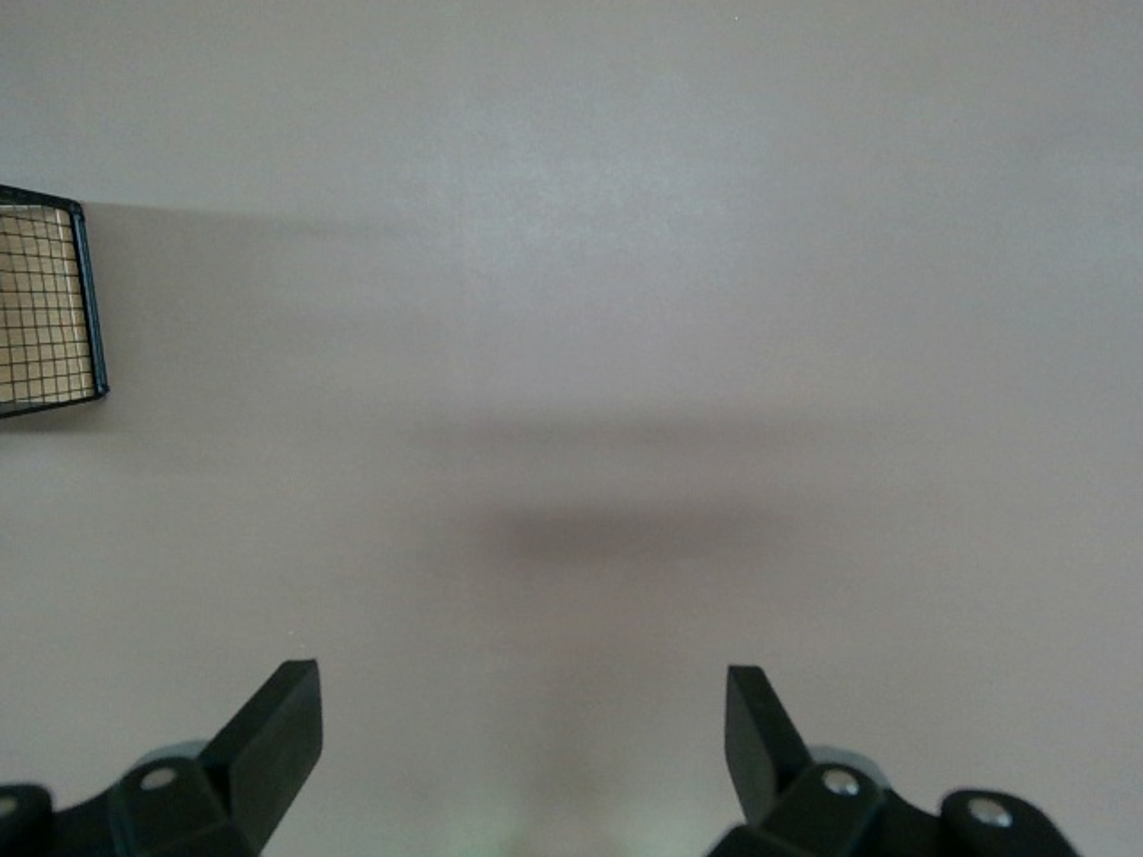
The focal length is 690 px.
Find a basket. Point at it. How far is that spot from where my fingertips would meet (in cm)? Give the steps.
Where the fingertips would meet: at (530, 682), depth: about 16.4 cm
Basket: at (45, 304), depth: about 53.1 cm
Forward = object depth - fingertip depth = 53.1 - 16.4 = 36.7 cm
Right of the fingertips: about -40.1 cm
Down from the fingertips: about -15.8 cm
Straight-line distance = sqrt(forward^2 + right^2 + down^2) = sqrt(36.7^2 + (-40.1)^2 + (-15.8)^2) = 56.6 cm
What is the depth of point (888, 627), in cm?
59.8
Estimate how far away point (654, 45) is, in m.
0.517
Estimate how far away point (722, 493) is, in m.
0.580
